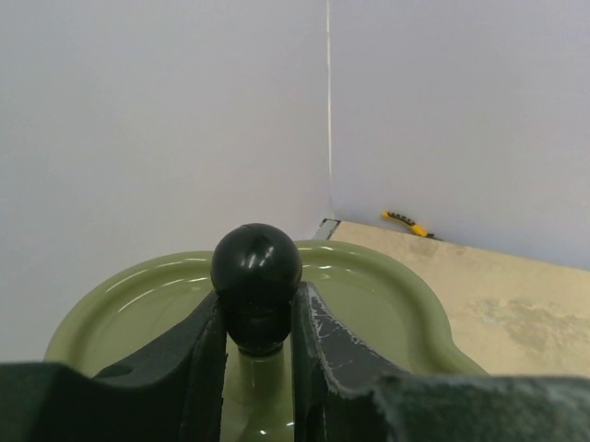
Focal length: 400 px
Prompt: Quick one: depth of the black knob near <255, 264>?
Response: 11.4 cm

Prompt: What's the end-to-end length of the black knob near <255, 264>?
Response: 4.1 cm

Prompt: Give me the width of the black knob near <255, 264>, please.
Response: 2.5 cm

